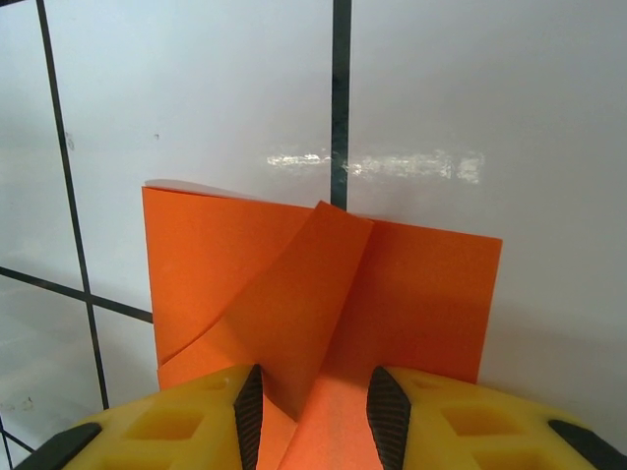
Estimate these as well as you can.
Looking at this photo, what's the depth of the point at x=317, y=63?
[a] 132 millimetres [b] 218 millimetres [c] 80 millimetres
c
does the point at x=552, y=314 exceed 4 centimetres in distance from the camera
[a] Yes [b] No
a
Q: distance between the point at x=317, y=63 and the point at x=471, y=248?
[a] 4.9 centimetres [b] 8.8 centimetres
a
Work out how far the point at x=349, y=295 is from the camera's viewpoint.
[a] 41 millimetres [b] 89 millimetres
b
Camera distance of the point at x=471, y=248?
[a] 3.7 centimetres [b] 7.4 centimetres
b
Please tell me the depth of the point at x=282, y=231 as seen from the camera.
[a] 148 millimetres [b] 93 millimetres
b
